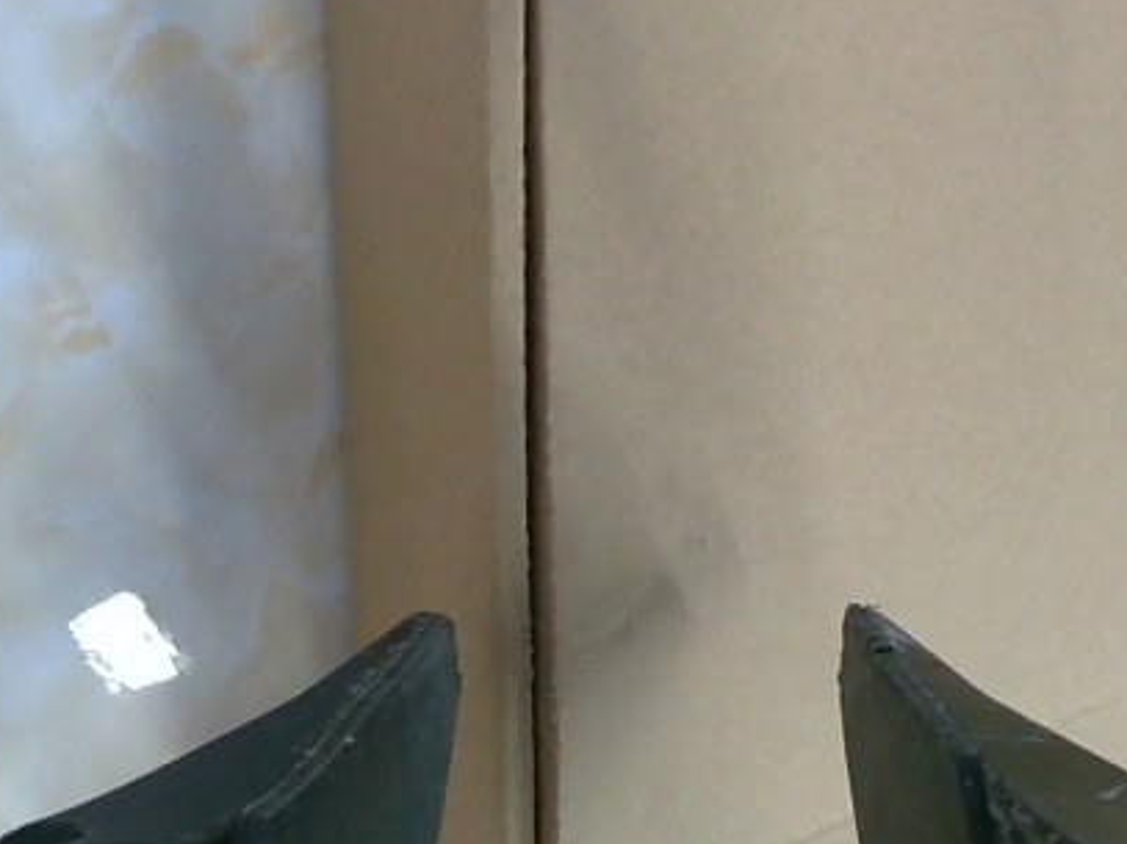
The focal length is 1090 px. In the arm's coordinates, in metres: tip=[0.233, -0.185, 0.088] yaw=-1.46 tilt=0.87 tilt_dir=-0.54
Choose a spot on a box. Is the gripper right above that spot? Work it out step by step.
Box: at (848, 219)
Spot straight below the gripper: (574, 605)
Gap right in the image ≈ 0.055 m
Gap up in the image ≈ 0.057 m
Image right, in the arm's axes = (cos(yaw), sin(yaw)) = (cos(-1.46), sin(-1.46)) = (0.111, -0.994)
Image up, in the arm's axes = (-sin(yaw), cos(yaw)) = (0.994, 0.111)
Move = gap right × image right + gap up × image up = 0.055 × (0.111, -0.994) + 0.057 × (0.994, 0.111) = (0.063, -0.048) m
Goal = tip + move = (0.233, -0.185) + (0.063, -0.048) = (0.296, -0.233) m
Length of the move = √(0.063² + (-0.048)²) = 0.079 m
Lined up (within 0.02 m)? 0.079 ≥ 0.02, so no
